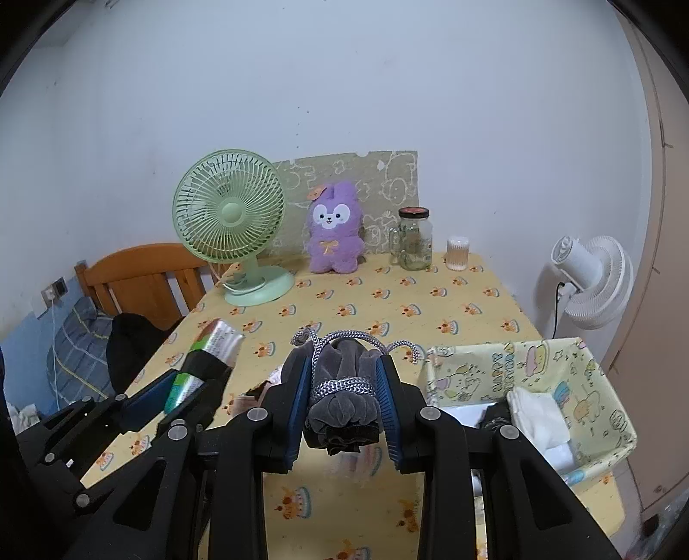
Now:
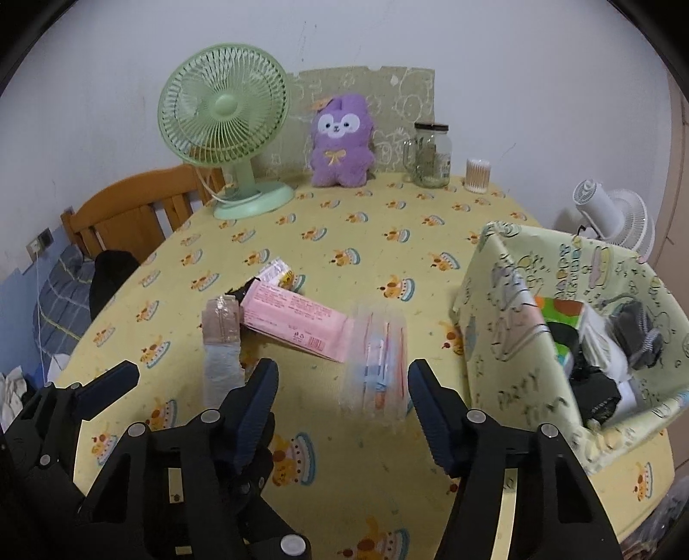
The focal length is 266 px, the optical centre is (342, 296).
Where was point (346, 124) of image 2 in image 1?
[337, 215]
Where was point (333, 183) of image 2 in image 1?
[328, 269]
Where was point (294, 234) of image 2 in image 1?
[294, 327]
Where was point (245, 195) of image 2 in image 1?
[252, 282]
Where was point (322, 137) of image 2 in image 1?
[317, 227]
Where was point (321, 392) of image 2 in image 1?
[315, 460]
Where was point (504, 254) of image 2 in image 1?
[430, 381]
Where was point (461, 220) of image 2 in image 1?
[436, 307]
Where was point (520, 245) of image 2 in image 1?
[456, 360]
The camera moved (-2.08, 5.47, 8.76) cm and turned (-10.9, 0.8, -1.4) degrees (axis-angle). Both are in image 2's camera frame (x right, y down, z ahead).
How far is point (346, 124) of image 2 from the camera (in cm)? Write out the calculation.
In image 1: (337, 215)
Lens distortion: too large to triangulate
Estimated depth ≈ 46.0 cm
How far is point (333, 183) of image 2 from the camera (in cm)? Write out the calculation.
In image 1: (328, 269)
Lens distortion: too large to triangulate
Estimated depth ≈ 52.7 cm
